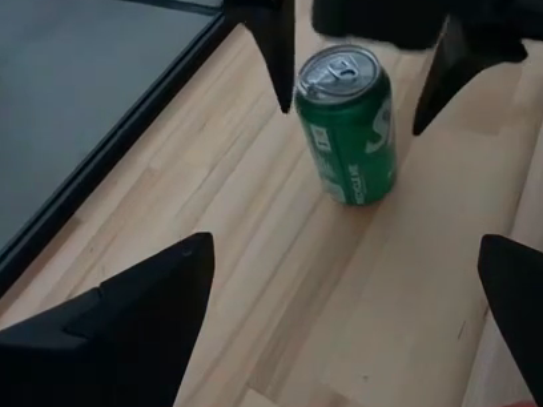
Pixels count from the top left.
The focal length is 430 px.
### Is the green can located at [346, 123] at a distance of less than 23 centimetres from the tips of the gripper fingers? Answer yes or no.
yes

